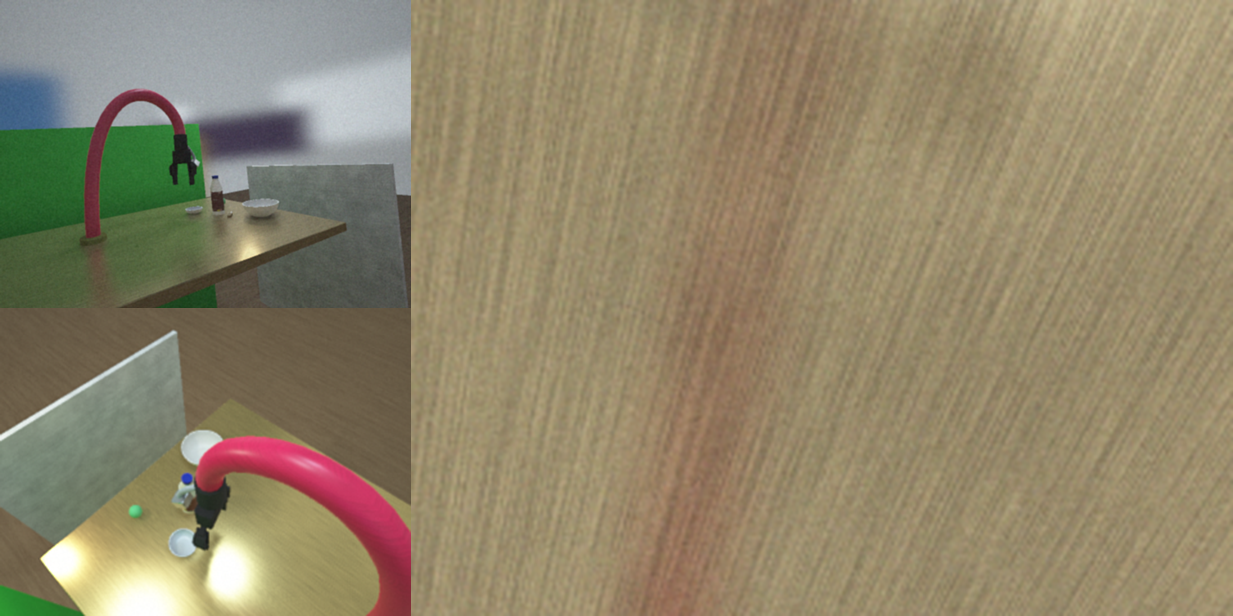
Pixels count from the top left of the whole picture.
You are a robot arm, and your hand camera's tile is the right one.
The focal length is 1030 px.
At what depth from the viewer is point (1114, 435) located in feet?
0.91

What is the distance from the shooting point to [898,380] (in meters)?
0.27

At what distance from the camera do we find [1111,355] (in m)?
0.26

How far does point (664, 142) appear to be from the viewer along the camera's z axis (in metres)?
0.24

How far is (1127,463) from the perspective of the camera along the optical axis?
281 mm

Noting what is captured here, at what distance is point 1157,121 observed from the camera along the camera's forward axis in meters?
0.23

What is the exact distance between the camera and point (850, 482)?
0.29 meters

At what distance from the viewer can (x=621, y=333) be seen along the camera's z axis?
0.862 ft

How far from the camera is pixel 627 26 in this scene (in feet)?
0.73
